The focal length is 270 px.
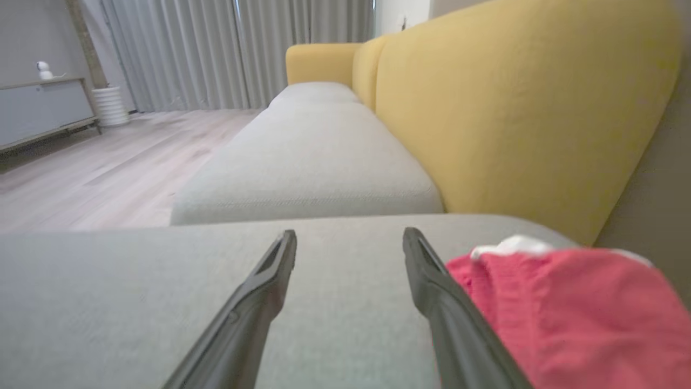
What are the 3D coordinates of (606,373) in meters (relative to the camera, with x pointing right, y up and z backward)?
(0.118, -0.071, -0.113)

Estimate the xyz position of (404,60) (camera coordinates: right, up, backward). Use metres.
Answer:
(0.192, 0.509, -0.863)

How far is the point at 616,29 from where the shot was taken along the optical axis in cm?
34.7

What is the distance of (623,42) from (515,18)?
153 mm

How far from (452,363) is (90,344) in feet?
0.84

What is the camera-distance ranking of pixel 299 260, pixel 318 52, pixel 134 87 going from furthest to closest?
pixel 134 87 → pixel 318 52 → pixel 299 260

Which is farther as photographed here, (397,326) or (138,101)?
(138,101)

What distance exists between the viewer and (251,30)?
2.96 meters

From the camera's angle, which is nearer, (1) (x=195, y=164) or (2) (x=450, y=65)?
(2) (x=450, y=65)

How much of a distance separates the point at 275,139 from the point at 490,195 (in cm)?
53.7

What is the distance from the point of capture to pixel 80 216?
1.11 metres

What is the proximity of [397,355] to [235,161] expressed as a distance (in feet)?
1.80

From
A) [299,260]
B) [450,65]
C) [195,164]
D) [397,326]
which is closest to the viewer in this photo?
[397,326]

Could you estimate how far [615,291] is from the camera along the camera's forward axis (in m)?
0.14

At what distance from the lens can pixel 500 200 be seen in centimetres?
47.1

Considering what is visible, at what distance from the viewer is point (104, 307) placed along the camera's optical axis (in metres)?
0.22

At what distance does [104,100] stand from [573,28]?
136.35 inches

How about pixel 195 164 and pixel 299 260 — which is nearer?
pixel 299 260

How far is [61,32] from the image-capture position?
7.042 feet

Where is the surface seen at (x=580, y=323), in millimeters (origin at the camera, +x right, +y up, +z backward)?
(118, -54, -129)

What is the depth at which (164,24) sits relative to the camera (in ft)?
9.40

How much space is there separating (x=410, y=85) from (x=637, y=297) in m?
0.80

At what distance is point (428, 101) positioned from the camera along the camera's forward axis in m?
0.66
